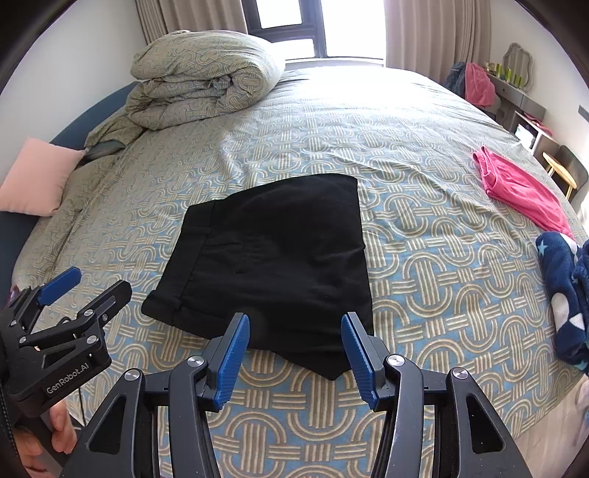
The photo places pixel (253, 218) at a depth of 27 centimetres.
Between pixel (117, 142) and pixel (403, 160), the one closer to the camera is pixel (403, 160).
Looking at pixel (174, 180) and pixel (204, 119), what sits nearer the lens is pixel (174, 180).
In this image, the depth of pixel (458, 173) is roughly 32 centimetres.
